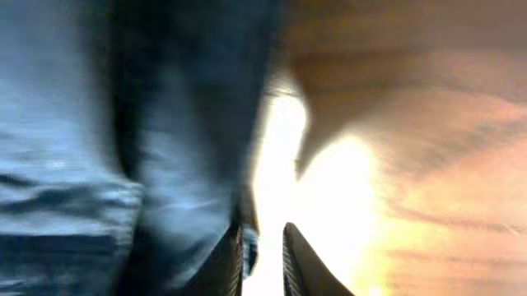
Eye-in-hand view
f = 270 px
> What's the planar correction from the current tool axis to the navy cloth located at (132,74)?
left by 3.7cm, then up by 5.8cm
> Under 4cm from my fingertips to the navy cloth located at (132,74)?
no
